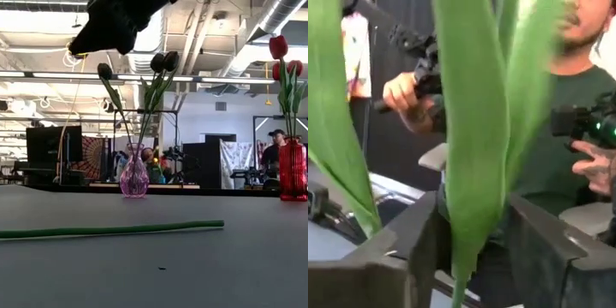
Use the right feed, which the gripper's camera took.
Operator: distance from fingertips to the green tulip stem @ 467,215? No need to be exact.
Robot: 2 cm
